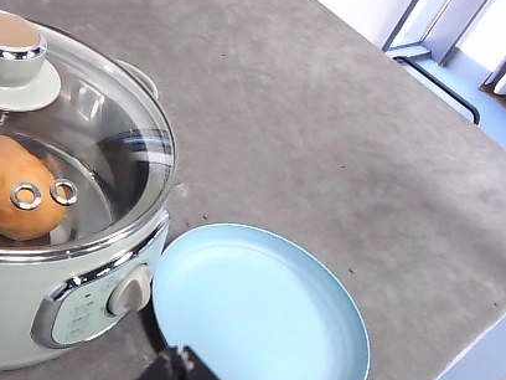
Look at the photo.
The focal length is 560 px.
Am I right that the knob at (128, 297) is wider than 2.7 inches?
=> No.
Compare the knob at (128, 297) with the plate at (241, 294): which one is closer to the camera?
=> That would be the knob.
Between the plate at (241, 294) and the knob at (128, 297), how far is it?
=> The distance is about 0.166 meters.
